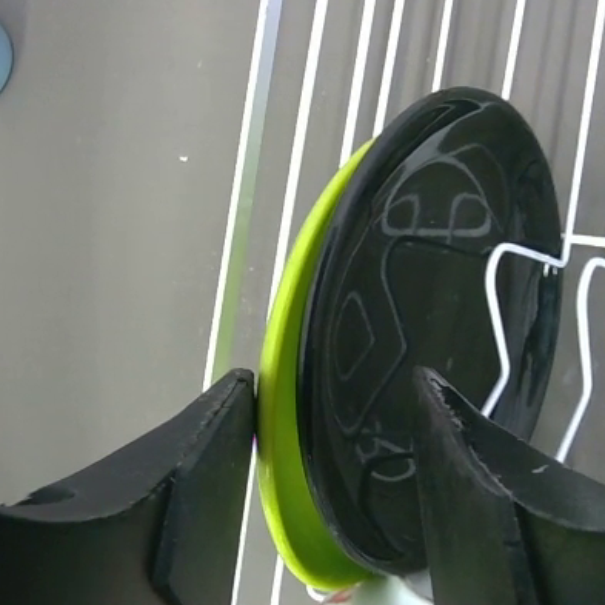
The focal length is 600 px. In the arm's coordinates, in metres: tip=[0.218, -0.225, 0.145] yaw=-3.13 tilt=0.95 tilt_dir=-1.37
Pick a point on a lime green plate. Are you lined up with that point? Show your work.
Lime green plate: at (287, 397)
Where the gripper would land, going straight down: (331, 383)
Gap right in the image ≈ -0.006 m
Gap up in the image ≈ -0.003 m
Image right, in the arm's axes = (cos(yaw), sin(yaw)) = (cos(-3.13), sin(-3.13)) = (-1.000, -0.012)
Image up, in the arm's axes = (-sin(yaw), cos(yaw)) = (0.012, -1.000)
Move = gap right · image right + gap up · image up = -0.006 · (-1.000, -0.012) + (-0.003) · (0.012, -1.000) = (0.006, 0.003) m
Target = tip + move = (0.218, -0.225) + (0.006, 0.003) = (0.224, -0.222) m
Length of the move = √(0.006² + 0.003²) = 0.007 m
Lined up (within 0.02 m)? 0.007 < 0.02, so yes
